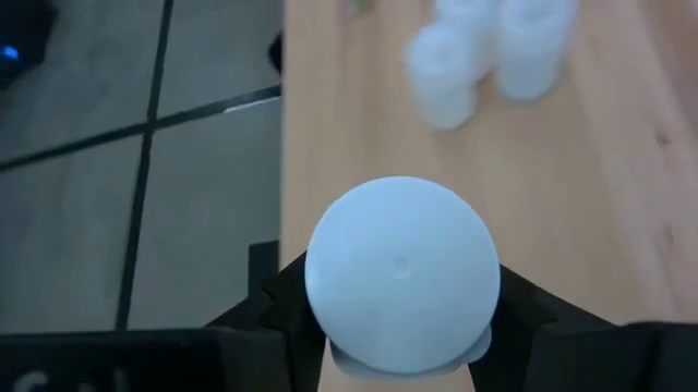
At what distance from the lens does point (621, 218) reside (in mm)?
300

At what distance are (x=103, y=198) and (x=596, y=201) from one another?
79.90 inches

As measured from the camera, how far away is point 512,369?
0.068m

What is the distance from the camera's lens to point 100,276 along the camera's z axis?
155.4 centimetres

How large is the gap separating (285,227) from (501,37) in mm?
171

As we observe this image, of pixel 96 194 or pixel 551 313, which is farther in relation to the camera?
pixel 96 194

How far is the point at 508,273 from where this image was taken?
0.271 ft

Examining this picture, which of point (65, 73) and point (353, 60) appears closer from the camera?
point (353, 60)

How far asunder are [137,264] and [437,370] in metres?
1.730

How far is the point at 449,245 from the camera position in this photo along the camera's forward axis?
7.5 centimetres

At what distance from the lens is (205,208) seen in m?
1.462

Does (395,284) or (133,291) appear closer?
(395,284)

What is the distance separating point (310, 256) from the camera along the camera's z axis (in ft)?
0.249

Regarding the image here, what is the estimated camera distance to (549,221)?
0.621 ft

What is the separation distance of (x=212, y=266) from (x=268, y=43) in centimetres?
103.5

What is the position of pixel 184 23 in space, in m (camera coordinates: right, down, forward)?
(-0.918, -0.970, 1.918)

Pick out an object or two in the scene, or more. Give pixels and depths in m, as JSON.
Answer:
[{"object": "white bottle", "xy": [402, 271], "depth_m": 0.073}]

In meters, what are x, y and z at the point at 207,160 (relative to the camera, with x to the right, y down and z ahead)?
(-0.632, -0.173, 1.538)
